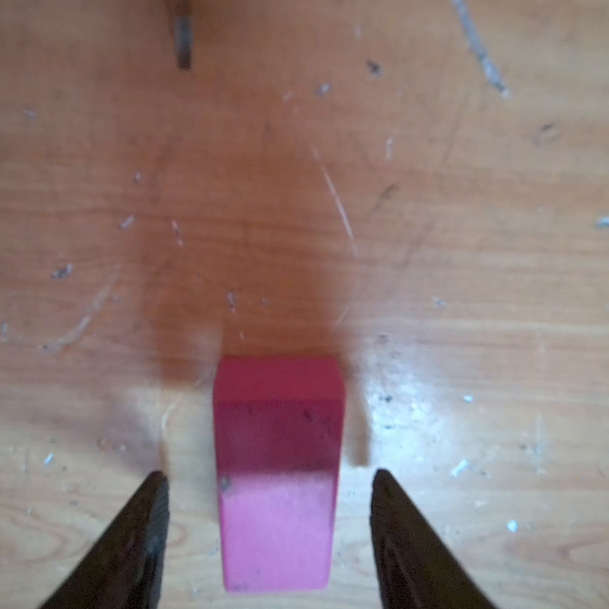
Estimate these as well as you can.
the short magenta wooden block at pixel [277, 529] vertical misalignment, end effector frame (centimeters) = down 0.2
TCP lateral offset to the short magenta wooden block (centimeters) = right 0.2
